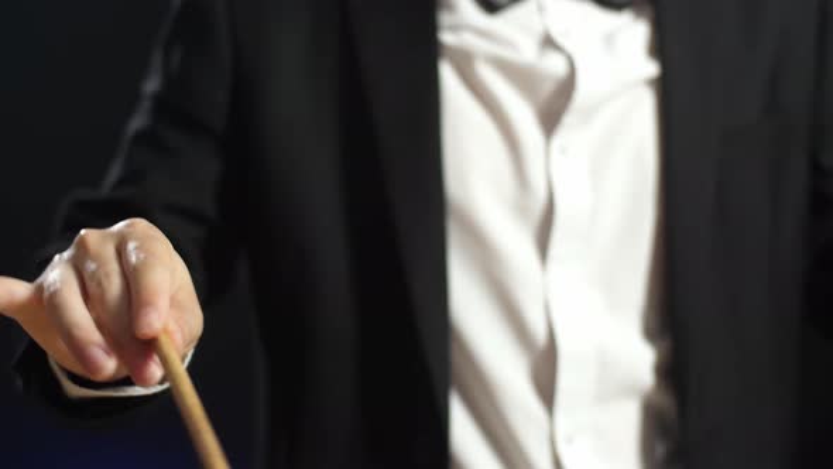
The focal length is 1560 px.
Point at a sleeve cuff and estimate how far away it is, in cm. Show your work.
Position in the image: (105, 392)
Edge pixels: (61, 386), (187, 366)
Span in the image = √((187 − 61)² + (386 − 366)²) = 128 px
Actual span ≈ 7.5 cm
Distance = focal length × actual span ÷ span in the image = 1560 × 7.5 ÷ 128 = 91.4 cm
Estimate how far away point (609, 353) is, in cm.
107.0
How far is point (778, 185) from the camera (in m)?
1.084
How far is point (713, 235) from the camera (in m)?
1.069
